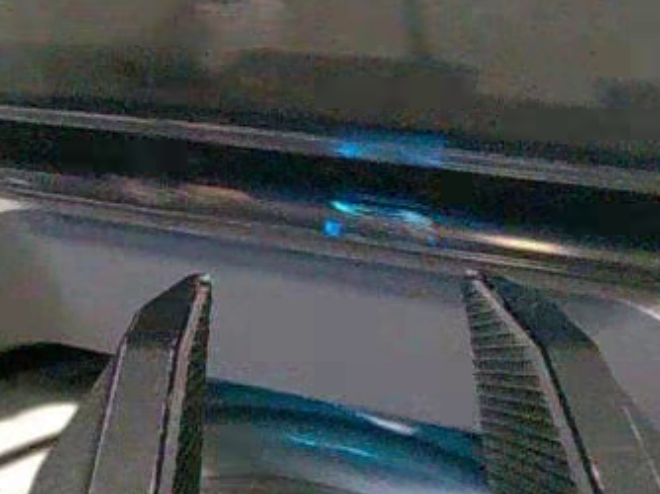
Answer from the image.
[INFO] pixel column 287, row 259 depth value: 257 mm
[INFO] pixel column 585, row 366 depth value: 88 mm
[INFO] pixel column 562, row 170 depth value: 235 mm
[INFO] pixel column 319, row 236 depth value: 253 mm
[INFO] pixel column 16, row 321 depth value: 302 mm
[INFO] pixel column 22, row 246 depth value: 282 mm
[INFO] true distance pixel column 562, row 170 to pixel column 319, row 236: 74 mm
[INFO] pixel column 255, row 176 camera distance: 270 mm
